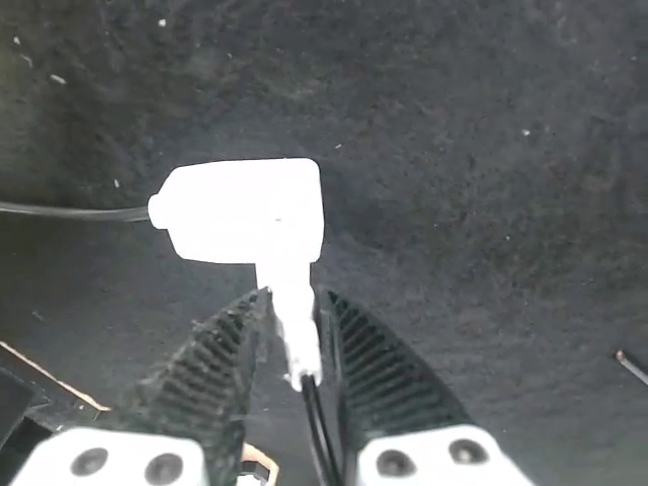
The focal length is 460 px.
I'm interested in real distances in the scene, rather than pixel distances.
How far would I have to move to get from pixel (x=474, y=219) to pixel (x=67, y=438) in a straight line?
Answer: 0.122 meters
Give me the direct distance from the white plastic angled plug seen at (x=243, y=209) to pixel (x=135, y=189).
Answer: 0.049 meters
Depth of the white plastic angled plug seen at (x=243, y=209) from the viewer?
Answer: 0.132 meters
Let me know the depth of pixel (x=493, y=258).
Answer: 0.156 meters
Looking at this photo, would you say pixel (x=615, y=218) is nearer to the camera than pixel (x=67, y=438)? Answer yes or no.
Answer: no
